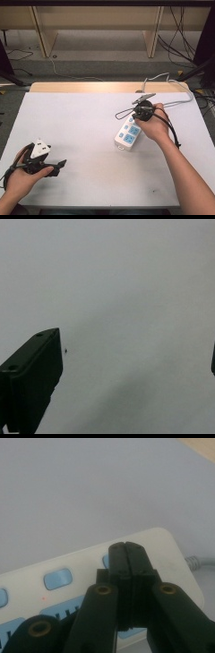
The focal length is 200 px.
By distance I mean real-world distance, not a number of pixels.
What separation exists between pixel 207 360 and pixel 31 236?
242mm

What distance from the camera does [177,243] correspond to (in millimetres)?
215

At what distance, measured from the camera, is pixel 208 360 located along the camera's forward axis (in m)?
0.142

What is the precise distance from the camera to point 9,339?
0.579 feet

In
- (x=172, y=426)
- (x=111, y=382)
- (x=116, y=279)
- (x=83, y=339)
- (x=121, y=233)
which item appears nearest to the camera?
(x=172, y=426)

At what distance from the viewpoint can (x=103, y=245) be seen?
0.229 m

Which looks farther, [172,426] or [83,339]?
[83,339]

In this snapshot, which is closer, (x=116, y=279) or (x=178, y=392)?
(x=178, y=392)

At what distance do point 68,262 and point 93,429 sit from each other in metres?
0.164

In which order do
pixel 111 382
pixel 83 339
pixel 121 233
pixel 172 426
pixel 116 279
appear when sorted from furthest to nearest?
pixel 121 233 > pixel 116 279 > pixel 83 339 > pixel 111 382 > pixel 172 426

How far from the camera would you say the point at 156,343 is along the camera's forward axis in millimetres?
155

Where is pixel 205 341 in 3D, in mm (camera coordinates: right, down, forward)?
(74, 11, 150)

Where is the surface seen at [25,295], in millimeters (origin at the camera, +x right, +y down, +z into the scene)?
(-78, -30, 201)

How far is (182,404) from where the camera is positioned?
0.129 meters

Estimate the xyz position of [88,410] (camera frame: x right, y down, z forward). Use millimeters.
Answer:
(-13, 56, 136)

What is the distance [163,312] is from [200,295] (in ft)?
0.127

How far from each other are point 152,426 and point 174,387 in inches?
1.15

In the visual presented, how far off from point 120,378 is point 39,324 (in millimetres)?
86

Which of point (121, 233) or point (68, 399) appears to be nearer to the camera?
point (68, 399)

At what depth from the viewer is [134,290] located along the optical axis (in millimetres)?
187

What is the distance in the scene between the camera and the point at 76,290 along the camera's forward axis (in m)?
0.197

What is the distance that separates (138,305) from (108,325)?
0.104ft

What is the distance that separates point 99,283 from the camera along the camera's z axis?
198 mm
